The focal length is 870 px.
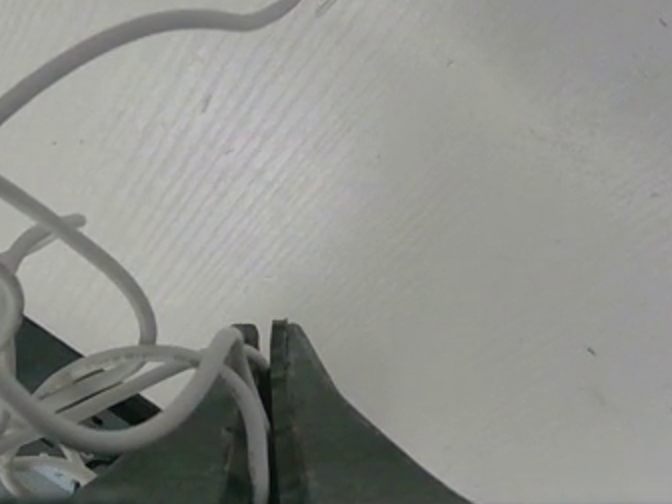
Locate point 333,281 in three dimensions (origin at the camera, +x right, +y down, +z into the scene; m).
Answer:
(-0.002, 0.010, 0.317)

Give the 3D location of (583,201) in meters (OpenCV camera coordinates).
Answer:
(0.073, -0.015, 0.264)

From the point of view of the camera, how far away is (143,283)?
35.1 cm

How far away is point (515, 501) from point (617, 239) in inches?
5.76

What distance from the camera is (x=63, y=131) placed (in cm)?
30.9

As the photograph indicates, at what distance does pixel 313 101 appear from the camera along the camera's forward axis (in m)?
0.269

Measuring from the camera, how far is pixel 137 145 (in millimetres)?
303

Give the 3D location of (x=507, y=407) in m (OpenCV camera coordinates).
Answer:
(0.064, 0.058, 0.332)

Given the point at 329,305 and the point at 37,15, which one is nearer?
the point at 37,15

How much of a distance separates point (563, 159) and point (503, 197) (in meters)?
0.023

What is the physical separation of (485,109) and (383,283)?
0.082 meters

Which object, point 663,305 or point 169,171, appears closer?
point 663,305

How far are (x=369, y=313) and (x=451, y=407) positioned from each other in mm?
54

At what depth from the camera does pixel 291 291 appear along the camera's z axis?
1.073ft

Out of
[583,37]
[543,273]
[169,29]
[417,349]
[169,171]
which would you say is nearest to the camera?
[583,37]

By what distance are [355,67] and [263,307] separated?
116 millimetres

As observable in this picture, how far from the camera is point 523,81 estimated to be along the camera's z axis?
0.244m

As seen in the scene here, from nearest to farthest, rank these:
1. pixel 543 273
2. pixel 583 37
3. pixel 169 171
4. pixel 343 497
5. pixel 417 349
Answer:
pixel 343 497 < pixel 583 37 < pixel 543 273 < pixel 169 171 < pixel 417 349

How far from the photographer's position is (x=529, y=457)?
348 millimetres

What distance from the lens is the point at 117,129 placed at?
0.300 meters

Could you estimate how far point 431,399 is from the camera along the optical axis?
34.3 centimetres

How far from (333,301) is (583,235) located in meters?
0.096

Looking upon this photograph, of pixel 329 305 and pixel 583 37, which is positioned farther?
pixel 329 305
